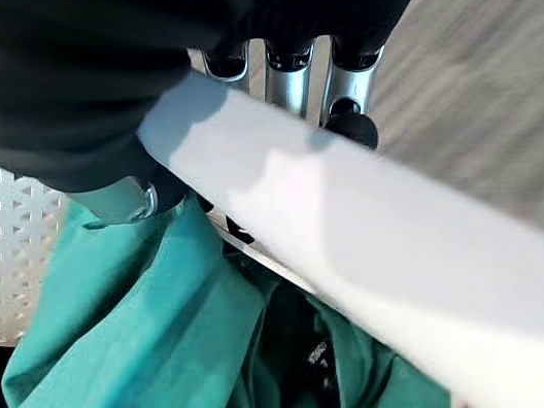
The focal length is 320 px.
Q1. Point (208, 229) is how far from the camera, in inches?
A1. 4.0

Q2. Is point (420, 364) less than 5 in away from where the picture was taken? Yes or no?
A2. yes

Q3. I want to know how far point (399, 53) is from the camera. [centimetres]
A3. 80.7

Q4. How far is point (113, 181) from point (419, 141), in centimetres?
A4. 77.3

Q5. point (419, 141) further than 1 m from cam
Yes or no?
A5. no

